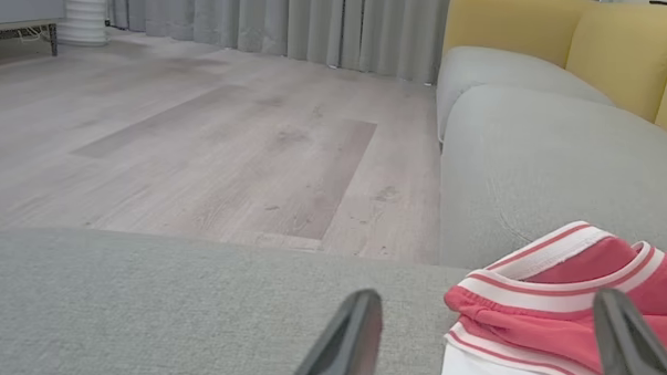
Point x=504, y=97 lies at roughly 128 cm from the camera.
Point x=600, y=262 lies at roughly 30 cm from the camera.
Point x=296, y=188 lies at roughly 158 cm from the camera.
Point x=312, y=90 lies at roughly 288 cm from the camera.
